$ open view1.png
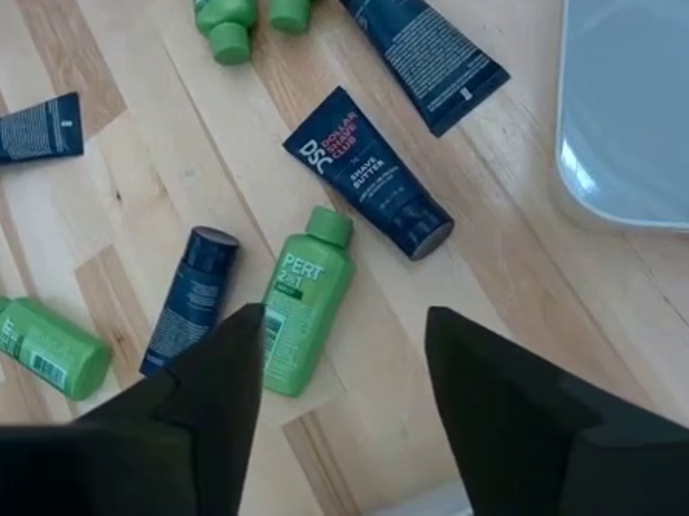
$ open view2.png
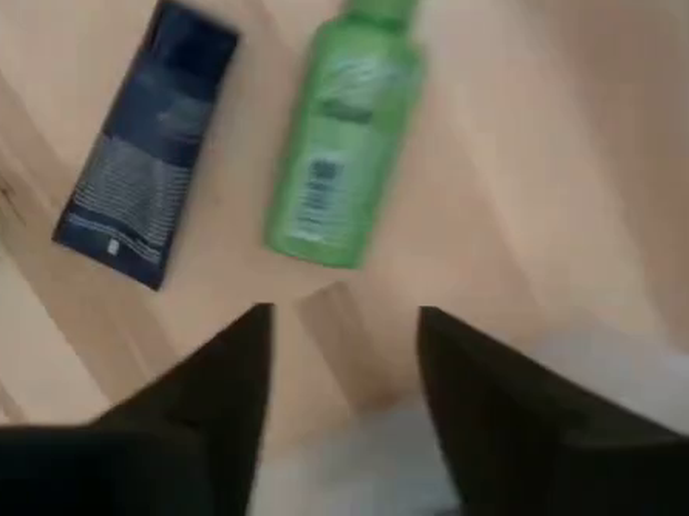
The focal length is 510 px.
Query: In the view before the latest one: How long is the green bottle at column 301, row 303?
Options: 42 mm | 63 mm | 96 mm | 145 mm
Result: 96 mm
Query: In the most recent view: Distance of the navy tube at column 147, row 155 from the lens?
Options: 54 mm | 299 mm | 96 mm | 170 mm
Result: 170 mm
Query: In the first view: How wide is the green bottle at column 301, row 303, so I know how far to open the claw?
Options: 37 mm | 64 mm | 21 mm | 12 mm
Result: 37 mm
